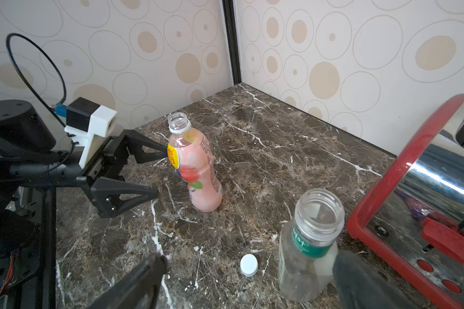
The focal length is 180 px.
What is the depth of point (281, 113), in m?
0.629
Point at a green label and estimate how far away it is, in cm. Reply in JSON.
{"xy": [314, 252], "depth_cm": 16.7}
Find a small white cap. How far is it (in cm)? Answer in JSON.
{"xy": [249, 261], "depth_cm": 30.5}
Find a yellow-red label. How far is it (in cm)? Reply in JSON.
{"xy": [172, 153], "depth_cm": 27.7}
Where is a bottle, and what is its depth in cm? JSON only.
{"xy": [190, 155], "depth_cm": 27.8}
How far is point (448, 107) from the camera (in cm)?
25.6
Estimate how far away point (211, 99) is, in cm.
73.5
